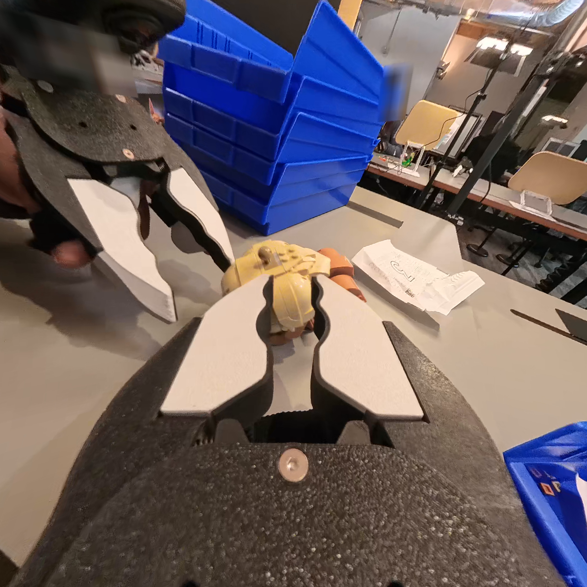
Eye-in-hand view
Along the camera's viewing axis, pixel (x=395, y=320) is 0.281 metres out.
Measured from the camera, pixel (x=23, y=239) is 0.240 metres away.
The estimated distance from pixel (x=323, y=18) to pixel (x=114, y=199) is 0.236 metres.
